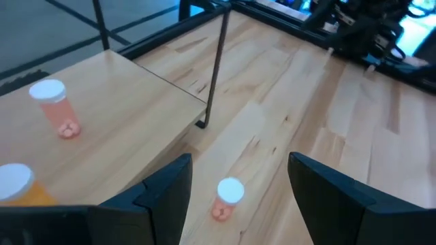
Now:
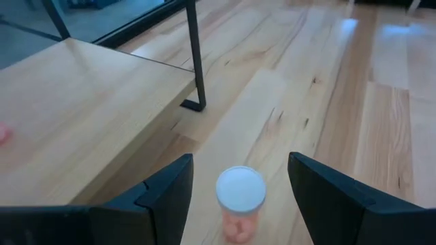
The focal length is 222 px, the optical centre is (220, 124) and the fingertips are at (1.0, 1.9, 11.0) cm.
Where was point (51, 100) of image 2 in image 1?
[103, 106]
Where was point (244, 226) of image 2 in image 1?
[224, 212]
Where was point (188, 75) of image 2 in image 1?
[202, 105]
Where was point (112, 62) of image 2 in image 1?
[143, 80]
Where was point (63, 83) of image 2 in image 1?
[109, 92]
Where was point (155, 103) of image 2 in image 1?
[178, 124]
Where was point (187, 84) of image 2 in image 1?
[200, 112]
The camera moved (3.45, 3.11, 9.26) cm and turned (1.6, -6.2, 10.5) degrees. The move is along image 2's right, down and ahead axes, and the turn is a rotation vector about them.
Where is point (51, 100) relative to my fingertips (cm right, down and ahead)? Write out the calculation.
In image 1: (103, 106)
Lens distortion: small
Corrected for the turn = (103, 106) rotated by (-1.6, 6.2, -10.5) degrees = (131, 131)
Disparity in x = 131 − 51 = 80 px
Pixels from centre = 131 − 220 = -89 px
Depth = (focal length × move right − pixels from centre × move ahead) / disparity = (222 × 3.45 − (-89) × 9.26) / 80 = (765.9 − (-824.14)) / 80 = 1590.04 / 80 = 19.9 cm
Right of the camera ≈ -15.4 cm
Down from the camera ≈ -2.2 cm
From the fingertips = (right, down, depth) − fingertips = (-15.4, -2.2, 19.9) − (1.0, 1.9, 11.0) = (-16.4, -4.1, 8.9) cm
Between the fingers? no
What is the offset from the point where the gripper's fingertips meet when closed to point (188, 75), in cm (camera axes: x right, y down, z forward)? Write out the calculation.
In image 1: (202, 105)
Lens distortion: small
Corrected for the turn = (202, 105) rotated by (-1.6, 6.2, -10.5) degrees = (223, 113)
Disparity in y = 113 − 75 = 38 px
Pixels from centre = 113 − 124 = -11 px
Depth = (focal length × move down − pixels from centre × move ahead) / disparity = (222 × 3.11 − (-11) × 9.26) / 38 = (690.42 − (-101.86)) / 38 = 792.28 / 38 = 20.8 cm
Right of the camera = (x − centre x) × depth / focal length = (188 − 220) × 20.8 / 222 = -3.0 cm
Down from the camera = (y − centre y) × depth / focal length = (75 − 124) × 20.8 / 222 = -4.6 cm
From the fingertips = (right, down, depth) − fingertips = (-3.0, -4.6, 20.8) − (1.0, 1.9, 11.0) = (-4.0, -6.5, 9.8) cm
Between the fingers? no
